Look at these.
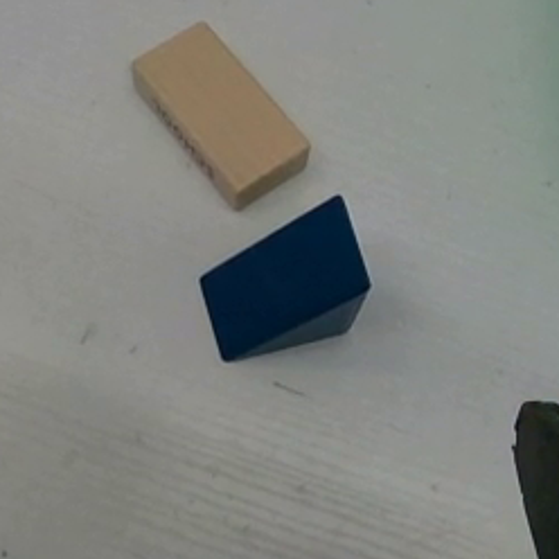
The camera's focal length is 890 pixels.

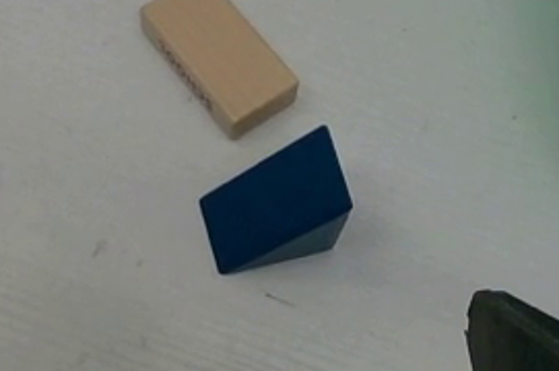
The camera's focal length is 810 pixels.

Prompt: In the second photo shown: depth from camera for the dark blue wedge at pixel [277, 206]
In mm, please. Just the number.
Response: 256

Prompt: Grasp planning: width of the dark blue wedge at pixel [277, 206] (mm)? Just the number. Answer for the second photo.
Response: 33

